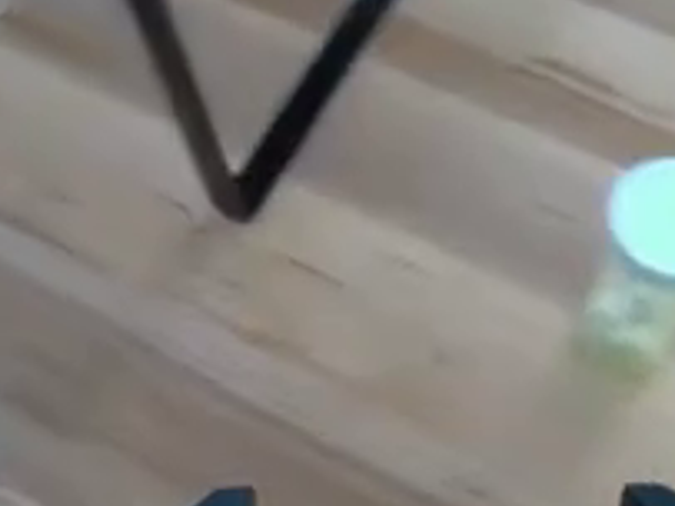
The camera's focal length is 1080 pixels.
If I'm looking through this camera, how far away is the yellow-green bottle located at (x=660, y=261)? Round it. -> 21 cm
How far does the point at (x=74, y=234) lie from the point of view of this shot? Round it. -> 29 cm
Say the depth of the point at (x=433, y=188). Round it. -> 29 cm
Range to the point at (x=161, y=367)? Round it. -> 27 cm
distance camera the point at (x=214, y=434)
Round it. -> 27 cm
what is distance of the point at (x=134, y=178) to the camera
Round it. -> 30 cm
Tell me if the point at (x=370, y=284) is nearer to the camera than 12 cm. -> no
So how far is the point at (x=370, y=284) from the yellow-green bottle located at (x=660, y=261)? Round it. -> 9 cm
